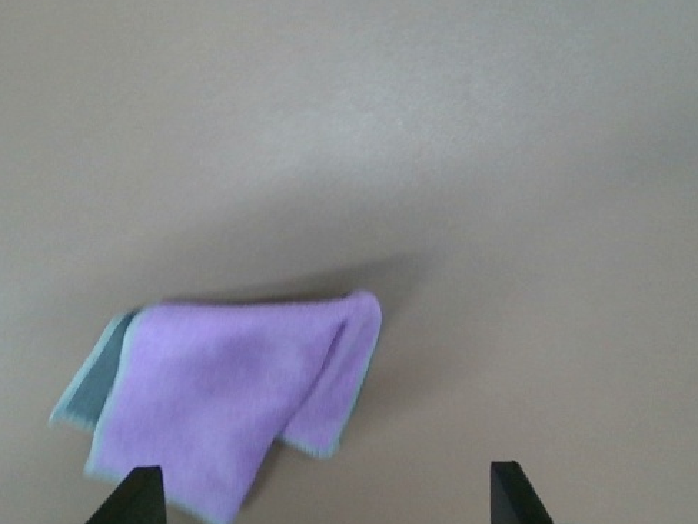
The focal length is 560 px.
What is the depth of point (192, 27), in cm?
31.9
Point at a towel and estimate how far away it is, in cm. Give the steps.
Location: (186, 388)
Edge pixels: (105, 332), (341, 431)
Span in the image = sqrt((341 - 105)^2 + (431 - 332)^2) = 256 px
Real span: about 16.0 cm
Distance from the camera = focal length * real span / span in the image = 560 * 16.0 / 256 = 35.0 cm
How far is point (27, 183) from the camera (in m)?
0.325
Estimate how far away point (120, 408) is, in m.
0.345
